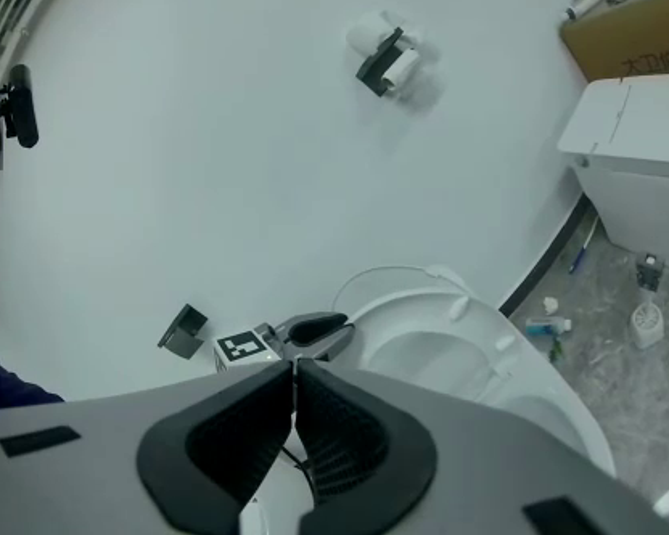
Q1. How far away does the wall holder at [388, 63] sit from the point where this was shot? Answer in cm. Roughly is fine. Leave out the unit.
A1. 53

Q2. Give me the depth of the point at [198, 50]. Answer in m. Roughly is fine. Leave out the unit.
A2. 0.48

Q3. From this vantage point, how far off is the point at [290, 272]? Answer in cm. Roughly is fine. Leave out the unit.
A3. 79

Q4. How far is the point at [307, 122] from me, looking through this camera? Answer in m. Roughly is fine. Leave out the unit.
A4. 0.62

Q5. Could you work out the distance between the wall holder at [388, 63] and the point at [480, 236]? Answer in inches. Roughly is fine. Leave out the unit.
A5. 25

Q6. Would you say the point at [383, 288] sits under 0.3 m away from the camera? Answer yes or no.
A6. No

